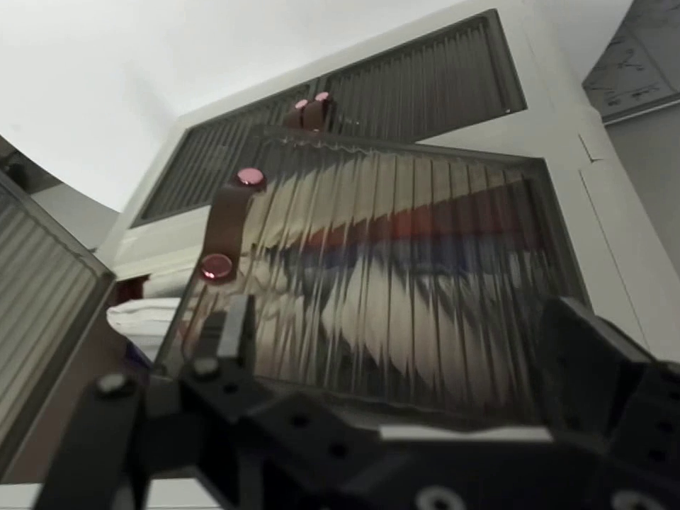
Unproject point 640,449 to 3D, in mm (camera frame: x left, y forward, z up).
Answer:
(-49, 90, -32)

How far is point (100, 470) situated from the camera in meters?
0.08

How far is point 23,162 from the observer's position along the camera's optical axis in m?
1.90

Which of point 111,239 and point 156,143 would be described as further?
point 156,143

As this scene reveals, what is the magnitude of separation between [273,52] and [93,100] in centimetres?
28.7

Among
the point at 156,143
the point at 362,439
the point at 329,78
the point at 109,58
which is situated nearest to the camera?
the point at 362,439

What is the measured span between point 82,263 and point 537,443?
48.0 centimetres

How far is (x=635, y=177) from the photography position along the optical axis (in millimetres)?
770

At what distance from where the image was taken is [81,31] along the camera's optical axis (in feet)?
2.14

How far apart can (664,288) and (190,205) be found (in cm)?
42.1

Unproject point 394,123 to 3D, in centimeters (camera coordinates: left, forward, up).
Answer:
(-5.0, 49.3, 12.3)

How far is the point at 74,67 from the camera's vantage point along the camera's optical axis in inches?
27.23

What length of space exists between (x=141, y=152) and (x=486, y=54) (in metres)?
0.53

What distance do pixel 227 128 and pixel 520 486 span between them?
24.31 inches

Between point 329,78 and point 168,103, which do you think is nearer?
point 329,78

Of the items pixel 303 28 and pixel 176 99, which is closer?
pixel 303 28

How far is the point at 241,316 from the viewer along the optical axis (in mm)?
138

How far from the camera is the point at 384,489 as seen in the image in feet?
0.25

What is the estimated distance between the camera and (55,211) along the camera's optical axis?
164.5 cm

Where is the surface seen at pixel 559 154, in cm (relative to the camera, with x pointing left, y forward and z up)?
(-14.4, 35.8, 6.7)

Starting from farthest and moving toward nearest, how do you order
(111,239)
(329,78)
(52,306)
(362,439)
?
(329,78)
(111,239)
(52,306)
(362,439)

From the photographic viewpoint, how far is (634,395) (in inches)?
4.17

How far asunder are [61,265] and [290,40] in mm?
380
